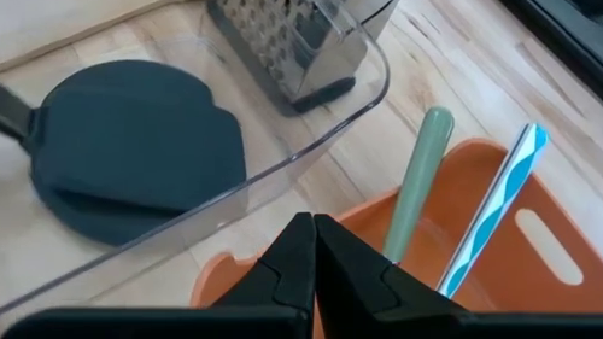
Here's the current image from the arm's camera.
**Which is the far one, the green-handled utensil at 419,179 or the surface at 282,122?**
The farther one is the surface at 282,122.

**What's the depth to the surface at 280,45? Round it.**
Depth: 0.27 m.

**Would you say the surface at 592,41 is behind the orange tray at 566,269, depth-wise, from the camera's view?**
Yes.

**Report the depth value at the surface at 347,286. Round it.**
Around 0.07 m.

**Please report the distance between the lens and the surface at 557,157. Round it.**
0.37 m.

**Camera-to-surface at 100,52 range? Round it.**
About 0.27 m.

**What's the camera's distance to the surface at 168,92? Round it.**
Somewhere near 0.26 m.

